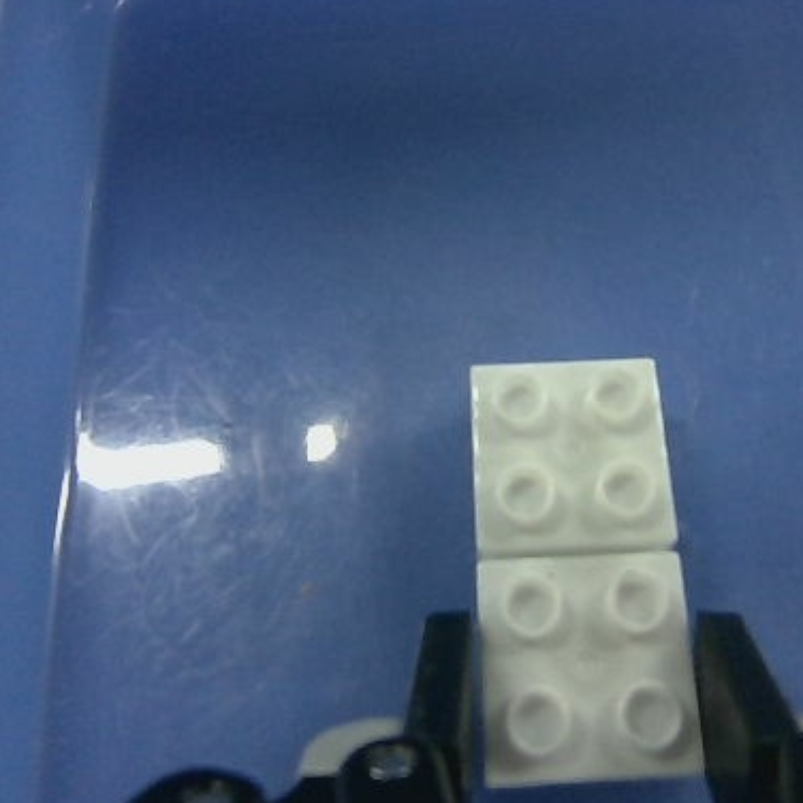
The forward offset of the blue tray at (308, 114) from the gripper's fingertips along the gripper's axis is 7cm.
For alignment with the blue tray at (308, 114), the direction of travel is left.
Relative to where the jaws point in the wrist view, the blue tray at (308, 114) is 10cm up.
